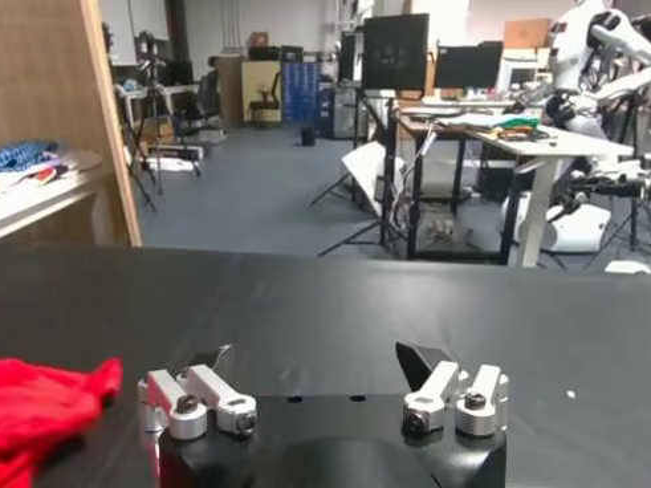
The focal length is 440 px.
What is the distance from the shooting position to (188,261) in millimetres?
598

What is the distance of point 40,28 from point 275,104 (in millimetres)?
5747

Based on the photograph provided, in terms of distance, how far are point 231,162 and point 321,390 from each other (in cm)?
464.8

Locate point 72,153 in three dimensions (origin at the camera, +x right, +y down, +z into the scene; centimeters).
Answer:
(-68.8, -24.7, 113.8)

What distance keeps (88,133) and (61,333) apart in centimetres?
118.4

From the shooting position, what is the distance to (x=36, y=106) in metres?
1.339

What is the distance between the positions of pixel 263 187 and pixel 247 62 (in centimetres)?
355.7

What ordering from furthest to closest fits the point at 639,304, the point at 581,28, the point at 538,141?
the point at 581,28, the point at 538,141, the point at 639,304

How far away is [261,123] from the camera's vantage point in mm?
6907

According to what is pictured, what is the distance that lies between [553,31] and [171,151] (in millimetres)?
3863

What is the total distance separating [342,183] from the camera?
3816 mm

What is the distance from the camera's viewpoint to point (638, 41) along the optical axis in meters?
2.115

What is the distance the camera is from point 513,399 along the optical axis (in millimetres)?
367

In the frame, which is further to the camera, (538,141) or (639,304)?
(538,141)

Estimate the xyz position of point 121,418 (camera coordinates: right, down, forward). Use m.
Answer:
(-0.163, 0.139, 0.334)

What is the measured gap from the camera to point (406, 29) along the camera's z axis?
6.345 ft

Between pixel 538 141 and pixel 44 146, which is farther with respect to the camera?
pixel 538 141

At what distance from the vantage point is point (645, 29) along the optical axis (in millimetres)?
2430

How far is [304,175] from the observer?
13.816 ft

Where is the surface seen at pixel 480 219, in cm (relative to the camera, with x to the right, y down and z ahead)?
(107.5, -17.0, 312.5)

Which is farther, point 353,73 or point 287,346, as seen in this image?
point 353,73

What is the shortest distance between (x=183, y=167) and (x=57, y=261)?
4.122 m

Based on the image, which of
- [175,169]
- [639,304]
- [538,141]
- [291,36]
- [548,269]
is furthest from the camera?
[291,36]
